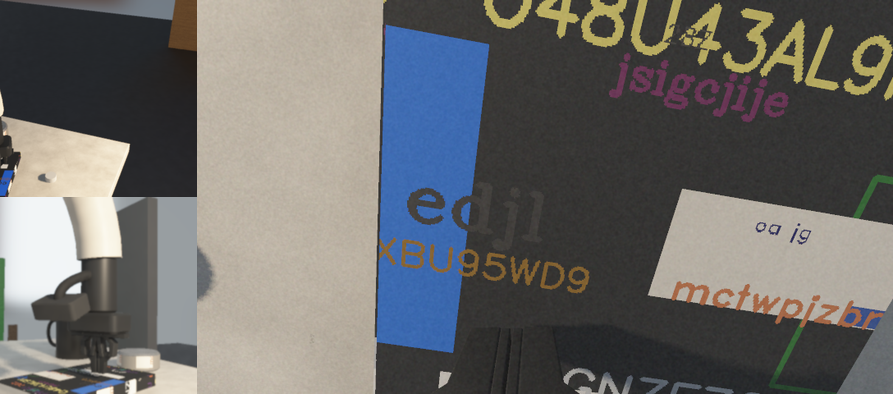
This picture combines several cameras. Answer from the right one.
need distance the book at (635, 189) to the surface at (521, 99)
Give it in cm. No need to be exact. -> ~3cm
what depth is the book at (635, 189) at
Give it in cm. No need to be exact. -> ~10cm
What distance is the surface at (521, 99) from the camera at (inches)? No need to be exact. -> ~3in
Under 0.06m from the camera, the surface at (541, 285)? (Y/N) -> N
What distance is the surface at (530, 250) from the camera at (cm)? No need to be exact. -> ~10cm
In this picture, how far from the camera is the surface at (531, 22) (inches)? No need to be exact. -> ~3in
